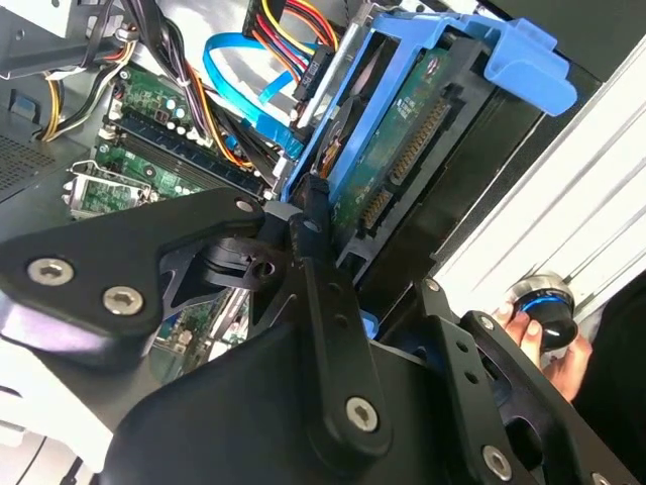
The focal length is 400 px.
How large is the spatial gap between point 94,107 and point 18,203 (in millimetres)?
102

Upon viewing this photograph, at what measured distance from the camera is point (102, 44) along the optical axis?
28.1cm

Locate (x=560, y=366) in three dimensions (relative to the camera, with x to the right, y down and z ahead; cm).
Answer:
(26.6, 13.9, 44.1)

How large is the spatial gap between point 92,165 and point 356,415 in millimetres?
384

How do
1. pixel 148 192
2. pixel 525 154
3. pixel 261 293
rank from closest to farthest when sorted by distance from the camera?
pixel 261 293, pixel 525 154, pixel 148 192

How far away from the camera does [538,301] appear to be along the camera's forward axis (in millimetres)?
414

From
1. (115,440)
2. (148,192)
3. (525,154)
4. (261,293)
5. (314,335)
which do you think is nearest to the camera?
(115,440)

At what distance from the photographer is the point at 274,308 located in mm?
100

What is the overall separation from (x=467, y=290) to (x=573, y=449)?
38.0 centimetres

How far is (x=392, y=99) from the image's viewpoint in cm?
12.3

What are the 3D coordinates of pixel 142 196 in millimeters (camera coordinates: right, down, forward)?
(-171, -42, 382)

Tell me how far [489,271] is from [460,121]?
0.370 metres

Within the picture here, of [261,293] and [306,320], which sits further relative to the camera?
[261,293]

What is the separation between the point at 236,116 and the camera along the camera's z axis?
305mm

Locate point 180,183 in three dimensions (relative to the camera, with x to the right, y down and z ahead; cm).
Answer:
(-13.3, -5.4, 37.7)

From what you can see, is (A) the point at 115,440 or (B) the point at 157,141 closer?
(A) the point at 115,440

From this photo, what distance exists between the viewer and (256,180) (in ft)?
1.170

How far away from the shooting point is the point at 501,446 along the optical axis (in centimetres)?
7.0

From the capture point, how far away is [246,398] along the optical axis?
0.064 metres

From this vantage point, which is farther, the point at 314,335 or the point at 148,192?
the point at 148,192

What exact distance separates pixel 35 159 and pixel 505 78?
1.209 ft

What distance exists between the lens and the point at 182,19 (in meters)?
0.322
